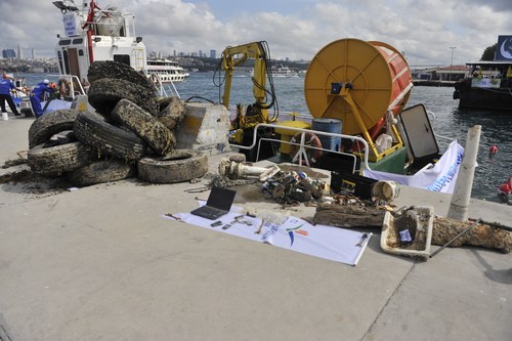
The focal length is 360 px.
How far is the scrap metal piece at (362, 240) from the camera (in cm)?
378.2
